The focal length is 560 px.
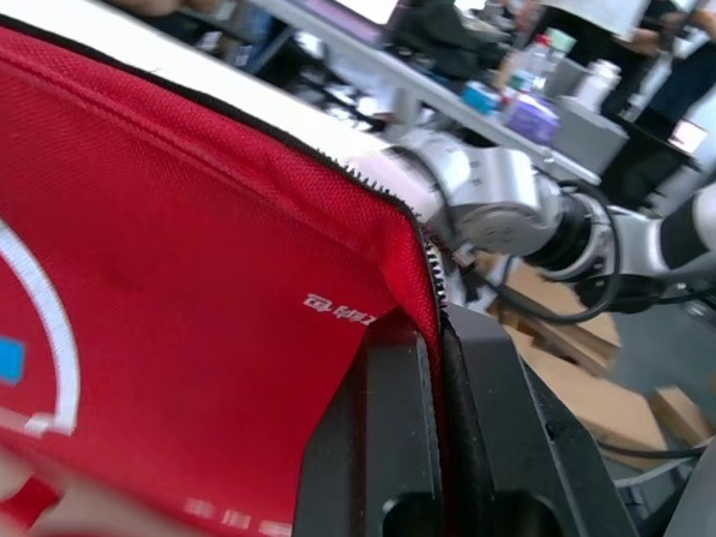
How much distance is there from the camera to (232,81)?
25.85 inches

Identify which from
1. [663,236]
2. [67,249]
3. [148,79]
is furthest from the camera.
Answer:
[663,236]

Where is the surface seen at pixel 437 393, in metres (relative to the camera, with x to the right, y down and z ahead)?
(0.011, 0.017, 0.075)

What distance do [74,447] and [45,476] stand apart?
47mm

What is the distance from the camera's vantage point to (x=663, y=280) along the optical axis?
402mm

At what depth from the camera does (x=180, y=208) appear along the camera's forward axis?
0.097m

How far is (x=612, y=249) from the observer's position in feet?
1.323

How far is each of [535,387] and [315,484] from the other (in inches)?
1.17

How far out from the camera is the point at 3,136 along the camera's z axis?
9.8cm

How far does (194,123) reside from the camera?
0.276 ft

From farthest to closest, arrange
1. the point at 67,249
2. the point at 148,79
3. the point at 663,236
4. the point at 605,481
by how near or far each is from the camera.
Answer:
the point at 663,236, the point at 67,249, the point at 148,79, the point at 605,481

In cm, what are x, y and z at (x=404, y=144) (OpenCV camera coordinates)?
(3.1, -8.1, 36.5)

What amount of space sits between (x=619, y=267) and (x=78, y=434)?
1.209 feet

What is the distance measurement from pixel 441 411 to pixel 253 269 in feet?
0.140

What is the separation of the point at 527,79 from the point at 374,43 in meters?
0.369

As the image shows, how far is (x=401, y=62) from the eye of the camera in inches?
48.78

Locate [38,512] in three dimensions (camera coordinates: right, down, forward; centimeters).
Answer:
(-11.2, 8.5, 19.5)

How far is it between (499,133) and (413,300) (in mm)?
1247

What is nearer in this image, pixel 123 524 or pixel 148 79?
pixel 148 79

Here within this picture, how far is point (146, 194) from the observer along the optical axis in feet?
0.321

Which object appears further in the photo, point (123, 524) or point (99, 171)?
point (123, 524)

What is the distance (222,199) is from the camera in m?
0.092

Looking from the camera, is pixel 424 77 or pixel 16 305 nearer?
pixel 16 305
